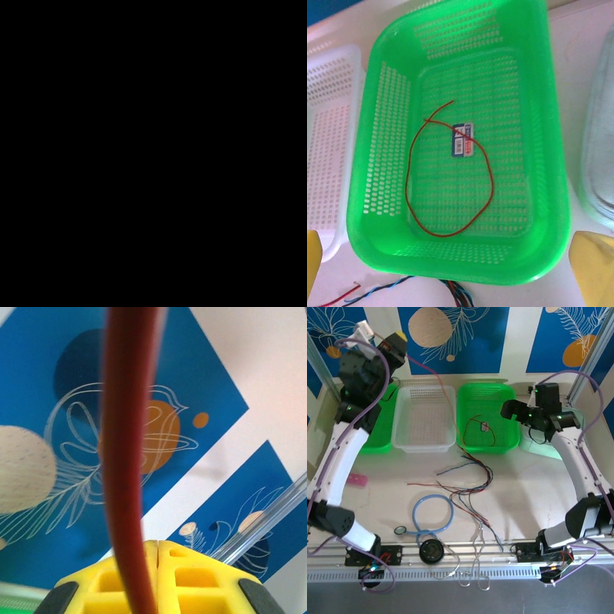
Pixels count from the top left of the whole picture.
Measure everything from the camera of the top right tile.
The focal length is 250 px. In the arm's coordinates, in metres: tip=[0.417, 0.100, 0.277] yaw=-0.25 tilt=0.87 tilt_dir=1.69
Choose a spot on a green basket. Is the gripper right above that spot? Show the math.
Green basket: at (376, 192)
Spot straight below the gripper: (523, 241)
Gap right in the picture ≈ -0.192 m
Gap up in the picture ≈ 0.065 m
Picture right, in the arm's axes = (cos(yaw), sin(yaw)) = (cos(-0.25), sin(-0.25)) = (0.969, -0.247)
Picture up, in the arm's axes = (-sin(yaw), cos(yaw)) = (0.247, 0.969)
Move = gap right × picture right + gap up × picture up = -0.192 × (0.969, -0.247) + 0.065 × (0.247, 0.969) = (-0.170, 0.110) m
Target = tip + move = (0.417, 0.100) + (-0.170, 0.110) = (0.247, 0.210) m
Length of the move = √((-0.170)² + 0.110²) = 0.202 m
Lined up (within 0.02 m)? 0.202 ≥ 0.02, so no
